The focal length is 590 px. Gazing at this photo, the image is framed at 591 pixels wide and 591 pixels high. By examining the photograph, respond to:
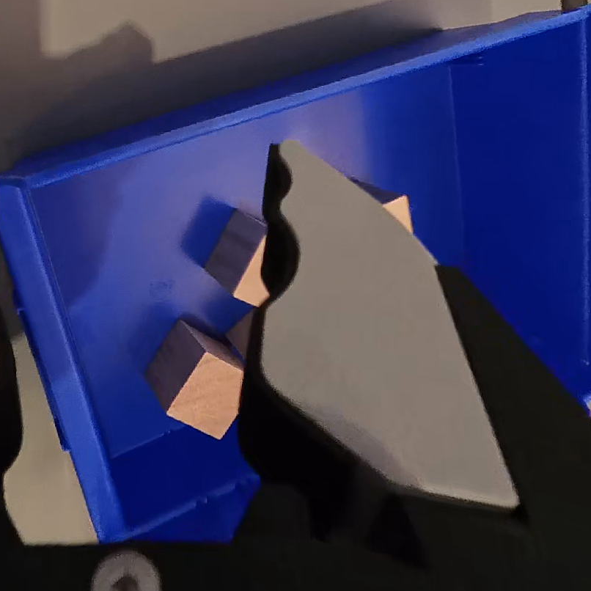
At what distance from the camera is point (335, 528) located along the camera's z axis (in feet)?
0.256

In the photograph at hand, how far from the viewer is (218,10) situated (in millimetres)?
284

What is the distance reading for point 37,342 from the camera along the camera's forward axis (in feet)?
0.819

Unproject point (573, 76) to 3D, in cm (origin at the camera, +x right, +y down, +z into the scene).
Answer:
(13.1, -11.3, 32.2)

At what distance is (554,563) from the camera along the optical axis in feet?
0.231

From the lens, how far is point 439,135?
0.387 metres

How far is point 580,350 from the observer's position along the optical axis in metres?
0.403

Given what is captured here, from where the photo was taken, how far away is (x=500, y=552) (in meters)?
0.070

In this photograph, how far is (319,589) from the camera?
0.192 feet

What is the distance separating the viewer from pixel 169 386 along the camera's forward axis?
318mm
